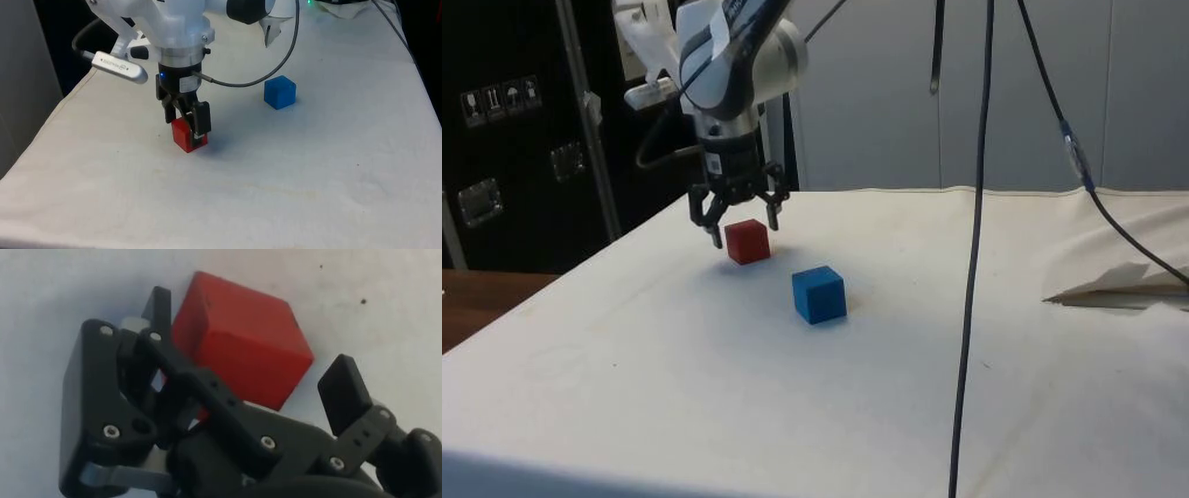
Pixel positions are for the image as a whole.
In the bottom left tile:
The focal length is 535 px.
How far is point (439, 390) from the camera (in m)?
0.31
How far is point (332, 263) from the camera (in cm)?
25.3
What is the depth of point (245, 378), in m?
0.22
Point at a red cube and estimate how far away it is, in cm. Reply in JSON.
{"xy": [241, 347], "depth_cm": 21.4}
